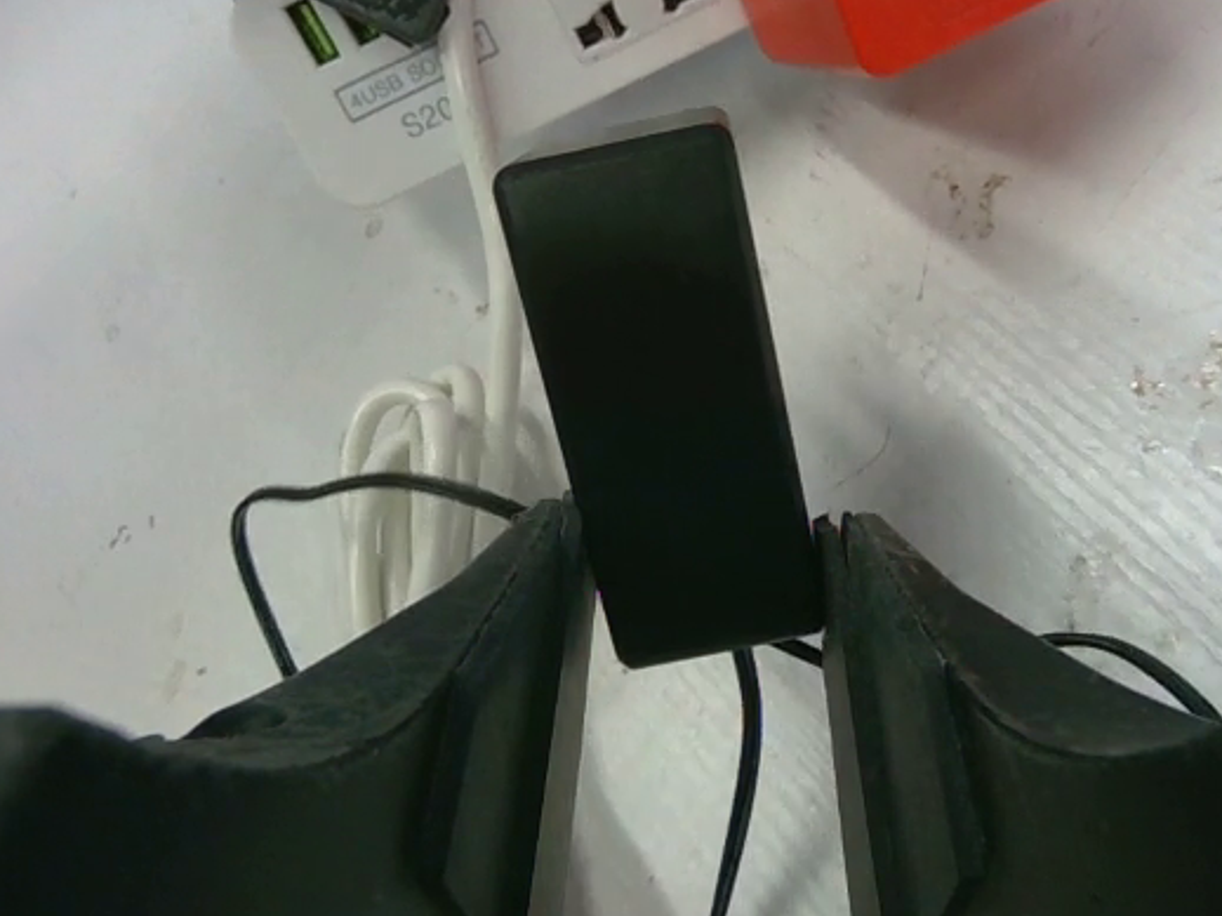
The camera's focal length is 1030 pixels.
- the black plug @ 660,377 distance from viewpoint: 0.13 m
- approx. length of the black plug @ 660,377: 0.07 m
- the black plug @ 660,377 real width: 0.03 m
